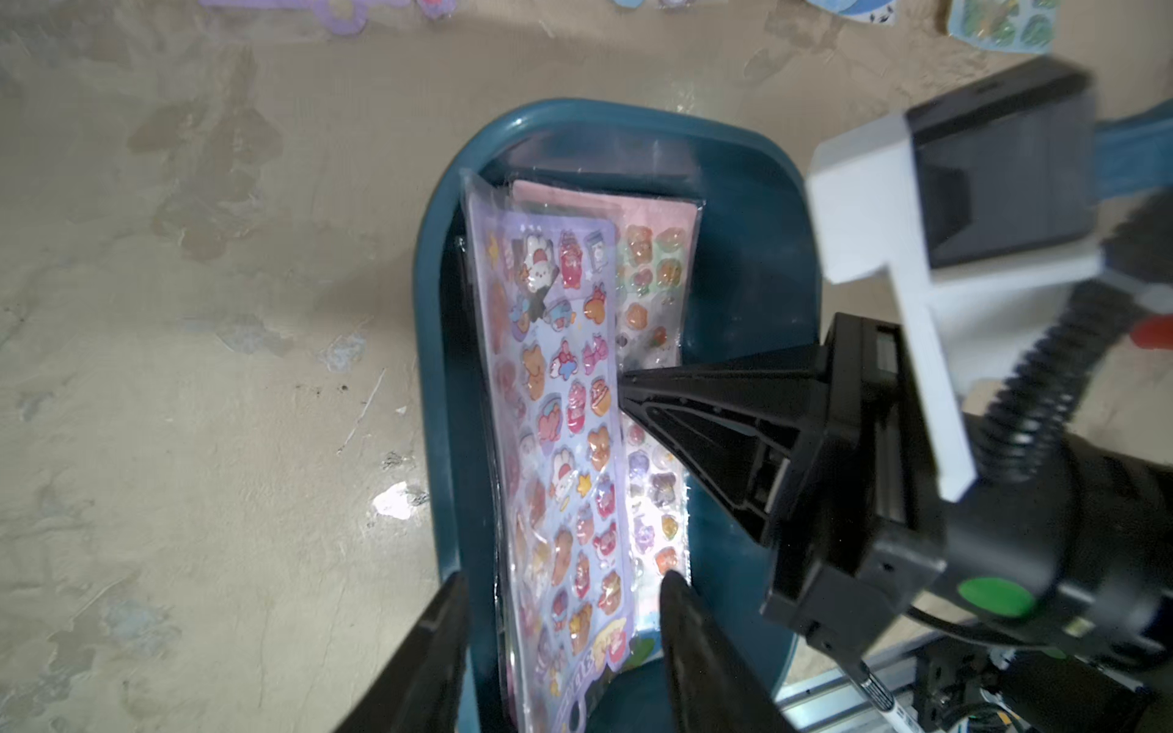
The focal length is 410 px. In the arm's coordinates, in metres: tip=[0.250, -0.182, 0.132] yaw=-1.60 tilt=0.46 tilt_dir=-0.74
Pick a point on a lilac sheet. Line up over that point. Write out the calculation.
Lilac sheet: at (559, 393)
Spot straight below the gripper: (525, 496)
Gap right in the image ≈ 0.018 m
Gap up in the image ≈ 0.029 m
Image right, in the arm's axes = (cos(yaw), sin(yaw)) = (cos(-1.60), sin(-1.60)) = (-0.029, -1.000)
Image up, in the arm's axes = (-sin(yaw), cos(yaw)) = (1.000, -0.029)
Move = gap right × image right + gap up × image up = 0.018 × (-0.029, -1.000) + 0.029 × (1.000, -0.029) = (0.028, -0.019) m
Target = tip + move = (0.250, -0.182) + (0.028, -0.019) = (0.278, -0.201) m
Length of the move = √(0.028² + (-0.019)²) = 0.034 m
Lined up before moving (within 0.02 m)? 0.034 ≥ 0.02, so no
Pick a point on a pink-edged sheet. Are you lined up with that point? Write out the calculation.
Pink-edged sheet: at (653, 266)
Spot straight below the gripper: (525, 496)
Gap right in the image ≈ 0.071 m
Gap up in the image ≈ 0.077 m
Image right, in the arm's axes = (cos(yaw), sin(yaw)) = (cos(-1.60), sin(-1.60)) = (-0.029, -1.000)
Image up, in the arm's axes = (-sin(yaw), cos(yaw)) = (1.000, -0.029)
Move = gap right × image right + gap up × image up = 0.071 × (-0.029, -1.000) + 0.077 × (1.000, -0.029) = (0.075, -0.073) m
Target = tip + move = (0.250, -0.182) + (0.075, -0.073) = (0.325, -0.255) m
Length of the move = √(0.075² + (-0.073)²) = 0.105 m
Lined up (within 0.02 m)? 0.105 ≥ 0.02, so no
